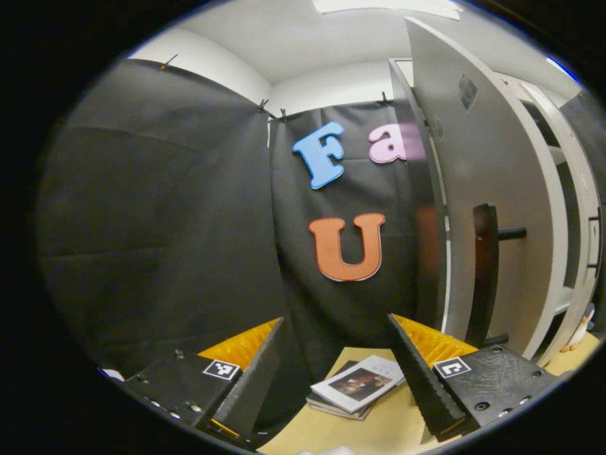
Depth estimate for the spot at (381, 321), please.
(1) 127.5cm (2) 216.8cm (3) 75.0cm (4) 368.5cm
Answer: (3)
What is the distance between the camera and the spot at (414, 282)?
(1) 177.3cm (2) 70.8cm (3) 112.0cm
Answer: (2)
What's the camera depth reading for the spot at (358, 134)?
(1) 57.0cm (2) 40.4cm (3) 80.5cm (4) 113.5cm
Answer: (3)
What depth would a depth sensor at the camera report for the spot at (328, 122)?
(1) 84.5cm (2) 296.4cm (3) 195.1cm (4) 128.4cm
Answer: (1)
please estimate depth for the spot at (319, 205)
(1) 47.9cm (2) 87.3cm
Answer: (2)
Farther one, the spot at (291, 234) or the spot at (227, 330)?
(1) the spot at (291, 234) (2) the spot at (227, 330)
Answer: (1)
